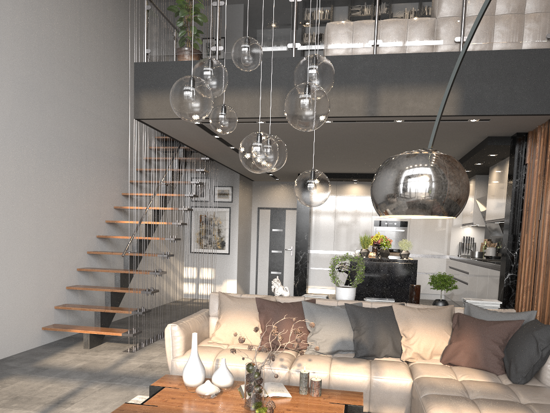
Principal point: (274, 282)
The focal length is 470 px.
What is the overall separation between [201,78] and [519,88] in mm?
3353

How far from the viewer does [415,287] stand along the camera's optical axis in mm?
4740

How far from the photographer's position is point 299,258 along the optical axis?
9458 millimetres

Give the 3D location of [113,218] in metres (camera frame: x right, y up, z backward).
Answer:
(-2.46, 0.99, -7.16)

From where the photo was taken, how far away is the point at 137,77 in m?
5.16

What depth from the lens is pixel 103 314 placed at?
5847 mm

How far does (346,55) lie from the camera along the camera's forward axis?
4858mm

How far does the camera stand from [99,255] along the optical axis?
6.82 metres

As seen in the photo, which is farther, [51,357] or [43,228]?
[43,228]

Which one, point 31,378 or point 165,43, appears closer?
point 31,378

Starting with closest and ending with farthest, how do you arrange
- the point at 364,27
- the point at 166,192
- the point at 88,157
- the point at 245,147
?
the point at 245,147
the point at 364,27
the point at 88,157
the point at 166,192

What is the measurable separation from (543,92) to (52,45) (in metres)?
5.41

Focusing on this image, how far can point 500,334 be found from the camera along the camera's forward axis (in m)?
3.82

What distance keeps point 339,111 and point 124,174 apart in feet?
13.1

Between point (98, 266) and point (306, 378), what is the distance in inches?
184

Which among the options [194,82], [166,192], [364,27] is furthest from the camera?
[166,192]

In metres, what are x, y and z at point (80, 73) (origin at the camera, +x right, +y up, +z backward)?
(-2.55, 2.75, -6.16)

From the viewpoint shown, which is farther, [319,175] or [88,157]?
[88,157]

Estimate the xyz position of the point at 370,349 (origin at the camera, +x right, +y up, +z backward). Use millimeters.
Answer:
(830, -577, -4071)

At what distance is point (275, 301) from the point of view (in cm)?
452

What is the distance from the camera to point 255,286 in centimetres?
1112

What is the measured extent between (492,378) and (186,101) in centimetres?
293

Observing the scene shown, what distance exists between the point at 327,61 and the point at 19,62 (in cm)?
408
